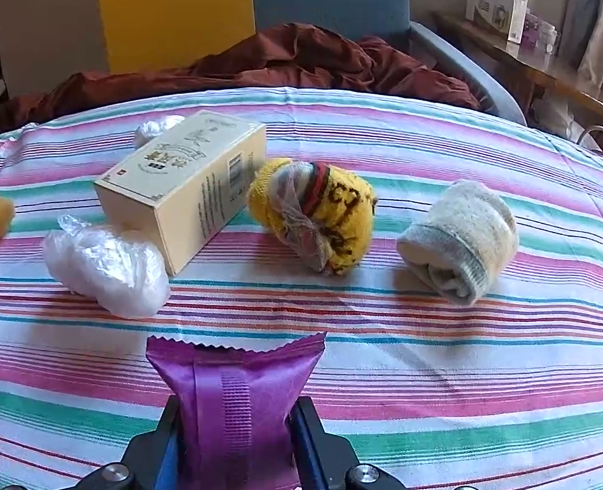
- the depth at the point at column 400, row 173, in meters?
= 0.269
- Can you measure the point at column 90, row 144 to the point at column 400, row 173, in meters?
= 0.280
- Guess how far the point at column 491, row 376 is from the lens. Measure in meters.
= 0.157
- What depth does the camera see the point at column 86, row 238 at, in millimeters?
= 151
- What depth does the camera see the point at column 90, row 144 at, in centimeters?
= 29.2
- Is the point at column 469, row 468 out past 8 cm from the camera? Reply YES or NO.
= YES.
